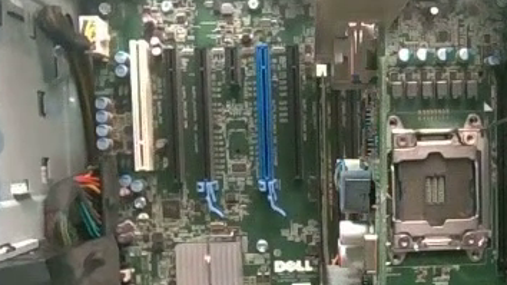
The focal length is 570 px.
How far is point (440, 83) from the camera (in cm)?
38.5
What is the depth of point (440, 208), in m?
0.39
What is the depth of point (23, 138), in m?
0.30
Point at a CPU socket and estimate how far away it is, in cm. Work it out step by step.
Pixel: (437, 163)
Edge pixels: (438, 130), (441, 250)
Span in pixels = sqrt((441 - 438)^2 + (250 - 130)^2) = 120 px
True span: about 8.3 cm
Depth = focal length * true span / span in pixels = 570 * 8.3 / 120 = 39.4 cm
